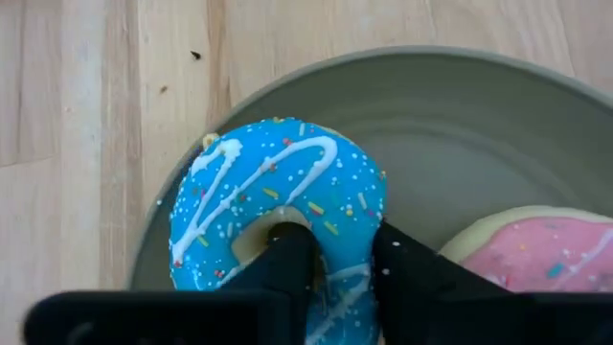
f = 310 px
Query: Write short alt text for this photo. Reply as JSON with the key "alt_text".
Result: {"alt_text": "Two iced donuts with sprinkles on a plate, with a black gripper reaching over one of them"}
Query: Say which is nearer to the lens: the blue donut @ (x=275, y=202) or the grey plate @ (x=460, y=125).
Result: the blue donut
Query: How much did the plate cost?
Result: Can't tell from the photo.
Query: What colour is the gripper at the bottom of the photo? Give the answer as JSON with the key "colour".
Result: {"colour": "black"}
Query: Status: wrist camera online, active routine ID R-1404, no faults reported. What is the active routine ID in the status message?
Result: R-1404
